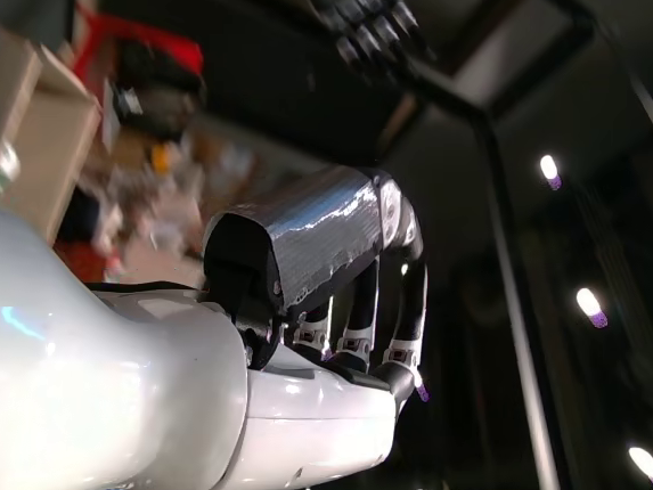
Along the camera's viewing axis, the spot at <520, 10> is 2.60 metres out.
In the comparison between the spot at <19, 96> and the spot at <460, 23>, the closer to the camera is the spot at <19, 96>.
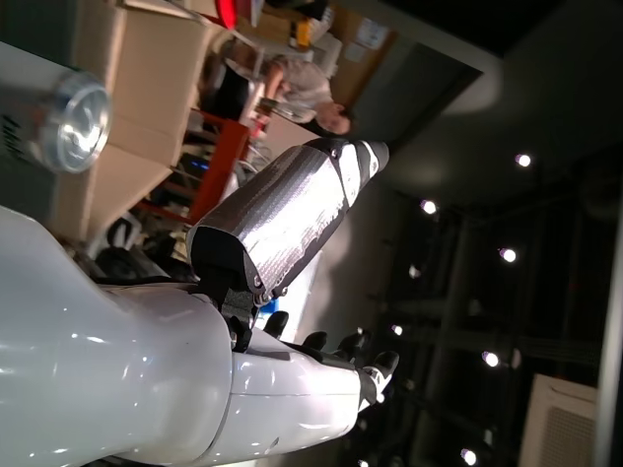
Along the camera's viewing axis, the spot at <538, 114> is 3.58 metres out.
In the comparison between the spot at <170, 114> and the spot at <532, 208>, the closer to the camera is the spot at <170, 114>.
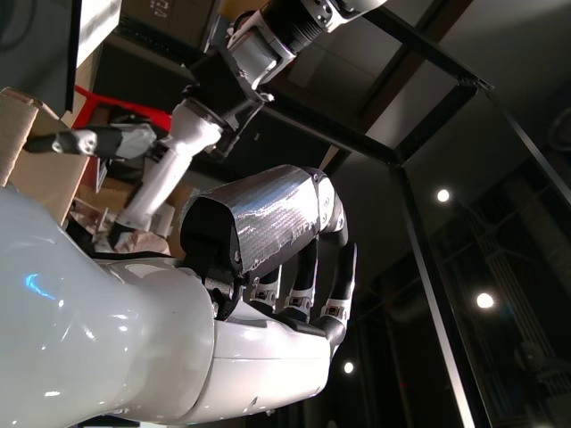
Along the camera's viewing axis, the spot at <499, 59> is 2.55 metres out.
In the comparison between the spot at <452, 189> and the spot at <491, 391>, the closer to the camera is the spot at <491, 391>.
